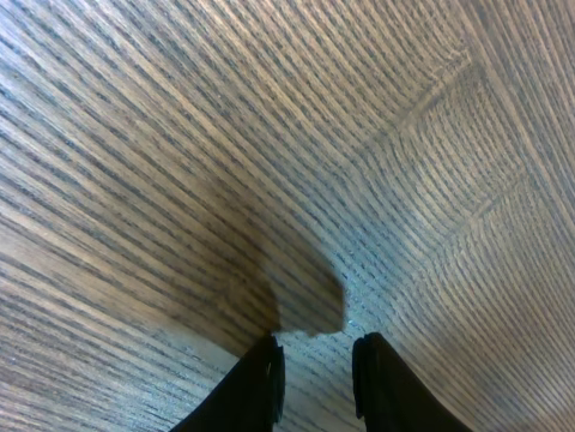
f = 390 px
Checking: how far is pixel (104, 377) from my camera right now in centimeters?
8.8 cm
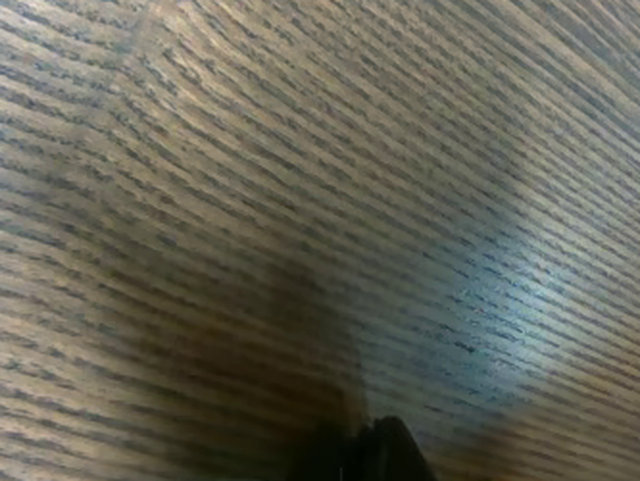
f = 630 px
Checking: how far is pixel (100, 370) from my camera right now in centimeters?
8.2 cm
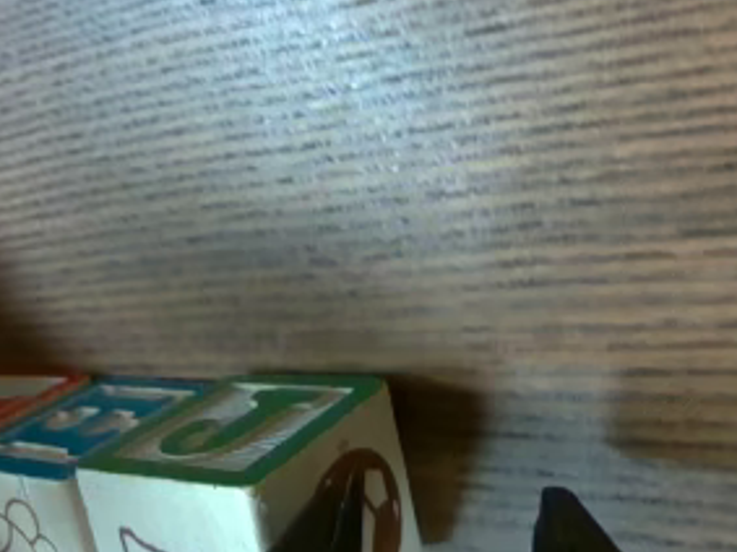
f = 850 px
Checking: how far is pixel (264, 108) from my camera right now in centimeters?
11.6 cm
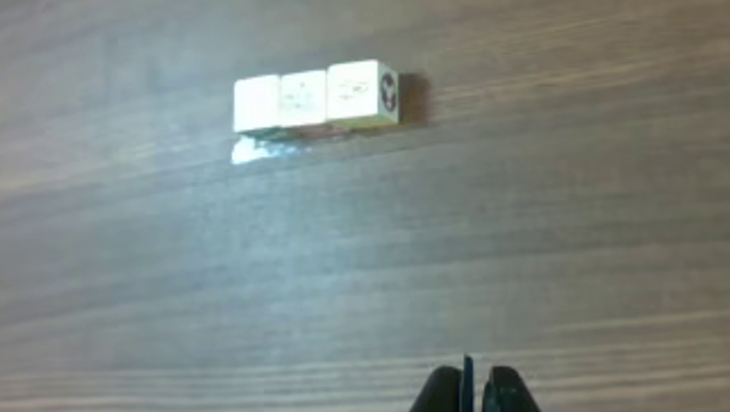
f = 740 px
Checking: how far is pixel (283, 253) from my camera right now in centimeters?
44.4 cm
